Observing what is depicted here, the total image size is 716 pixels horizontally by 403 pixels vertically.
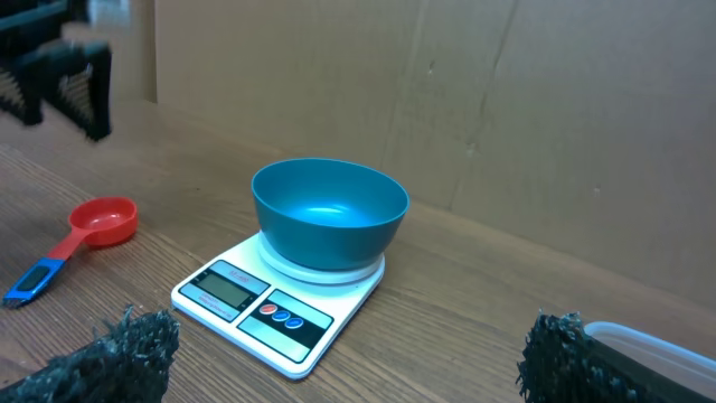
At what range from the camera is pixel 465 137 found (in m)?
0.597

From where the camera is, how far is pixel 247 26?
2.447 ft

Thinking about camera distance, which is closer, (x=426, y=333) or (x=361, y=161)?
(x=426, y=333)

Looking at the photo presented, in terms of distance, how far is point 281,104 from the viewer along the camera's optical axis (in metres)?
0.759

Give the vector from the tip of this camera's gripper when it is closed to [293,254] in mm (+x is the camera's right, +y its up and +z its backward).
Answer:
(-59, -18, -255)

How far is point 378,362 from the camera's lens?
1.047ft

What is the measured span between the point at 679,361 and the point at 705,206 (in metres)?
0.302

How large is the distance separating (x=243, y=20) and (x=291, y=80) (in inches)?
6.52

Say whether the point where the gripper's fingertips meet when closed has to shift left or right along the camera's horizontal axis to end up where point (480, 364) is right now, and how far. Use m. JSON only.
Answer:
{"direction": "right", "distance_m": 0.117}

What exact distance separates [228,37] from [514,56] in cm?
57.9

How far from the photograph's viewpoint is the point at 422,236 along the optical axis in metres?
0.539

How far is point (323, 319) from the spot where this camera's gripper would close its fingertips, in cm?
24.3

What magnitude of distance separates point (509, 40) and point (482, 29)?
0.043 meters

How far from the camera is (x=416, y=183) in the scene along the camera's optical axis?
66.2cm

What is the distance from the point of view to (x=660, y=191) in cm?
49.0

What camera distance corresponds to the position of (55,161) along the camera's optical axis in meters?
0.564

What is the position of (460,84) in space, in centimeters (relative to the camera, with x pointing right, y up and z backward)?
(16.8, 18.4, -57.8)

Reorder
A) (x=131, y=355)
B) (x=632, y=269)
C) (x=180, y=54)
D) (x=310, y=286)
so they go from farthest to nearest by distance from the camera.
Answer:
1. (x=180, y=54)
2. (x=632, y=269)
3. (x=310, y=286)
4. (x=131, y=355)

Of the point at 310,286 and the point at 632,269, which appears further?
the point at 632,269

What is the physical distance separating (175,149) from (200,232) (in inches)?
12.43

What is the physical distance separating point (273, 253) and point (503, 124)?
40.7cm

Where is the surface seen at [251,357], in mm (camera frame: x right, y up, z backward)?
(-87, -131, -301)

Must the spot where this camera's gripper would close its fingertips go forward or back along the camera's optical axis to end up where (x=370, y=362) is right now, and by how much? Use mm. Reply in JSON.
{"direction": "forward", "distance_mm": 223}

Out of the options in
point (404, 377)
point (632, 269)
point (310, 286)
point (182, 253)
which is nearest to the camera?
point (404, 377)

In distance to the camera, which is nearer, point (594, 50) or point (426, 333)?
point (426, 333)

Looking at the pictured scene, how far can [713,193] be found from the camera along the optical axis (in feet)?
1.525

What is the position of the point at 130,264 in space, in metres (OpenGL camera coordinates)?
(-0.237, -0.068, -0.380)
